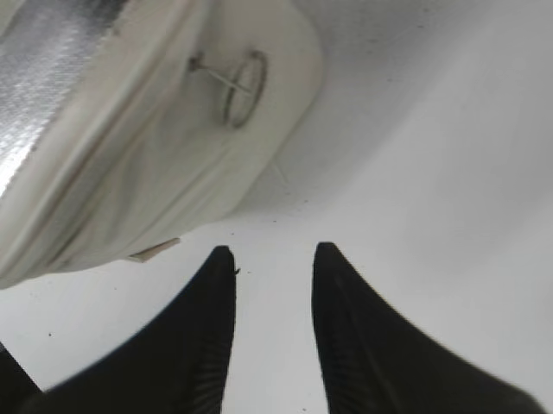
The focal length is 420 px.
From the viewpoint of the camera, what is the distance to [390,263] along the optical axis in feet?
0.737

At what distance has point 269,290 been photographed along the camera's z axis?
9.72 inches

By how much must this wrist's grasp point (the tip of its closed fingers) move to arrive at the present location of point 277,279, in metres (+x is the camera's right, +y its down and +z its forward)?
(0.001, 0.026, 0.124)

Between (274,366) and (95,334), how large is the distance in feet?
0.416

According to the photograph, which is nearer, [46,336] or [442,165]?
[442,165]

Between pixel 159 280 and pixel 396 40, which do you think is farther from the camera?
pixel 159 280

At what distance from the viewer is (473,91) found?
21.0 cm

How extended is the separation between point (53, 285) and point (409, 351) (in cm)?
29.2

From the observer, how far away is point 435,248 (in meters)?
0.218

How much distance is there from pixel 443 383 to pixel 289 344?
194 millimetres

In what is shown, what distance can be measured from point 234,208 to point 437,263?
116 millimetres

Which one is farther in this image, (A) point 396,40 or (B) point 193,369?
(A) point 396,40

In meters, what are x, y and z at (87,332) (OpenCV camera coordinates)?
(-0.129, 0.096, 0.289)

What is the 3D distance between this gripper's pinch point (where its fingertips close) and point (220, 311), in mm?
28

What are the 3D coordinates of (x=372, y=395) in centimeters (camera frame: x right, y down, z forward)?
(1.3, 2.8, 5.8)

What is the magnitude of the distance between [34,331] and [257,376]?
0.557ft

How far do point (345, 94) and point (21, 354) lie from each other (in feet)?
0.955

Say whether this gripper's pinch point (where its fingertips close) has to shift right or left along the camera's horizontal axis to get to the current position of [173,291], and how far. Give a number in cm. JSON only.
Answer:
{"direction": "left", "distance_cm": 6.5}

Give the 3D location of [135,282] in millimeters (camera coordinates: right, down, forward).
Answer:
(-93, 59, 276)

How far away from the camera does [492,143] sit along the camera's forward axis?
0.208m

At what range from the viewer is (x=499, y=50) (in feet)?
0.676

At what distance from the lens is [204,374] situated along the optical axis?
0.077 meters

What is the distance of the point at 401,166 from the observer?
22.2cm

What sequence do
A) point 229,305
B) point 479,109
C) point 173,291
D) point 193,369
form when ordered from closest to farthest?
point 193,369 < point 229,305 < point 479,109 < point 173,291

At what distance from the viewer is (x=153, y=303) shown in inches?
10.70

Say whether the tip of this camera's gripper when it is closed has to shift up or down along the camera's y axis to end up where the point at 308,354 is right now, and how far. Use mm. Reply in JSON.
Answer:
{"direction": "down", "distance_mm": 67}

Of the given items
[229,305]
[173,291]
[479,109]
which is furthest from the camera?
[173,291]
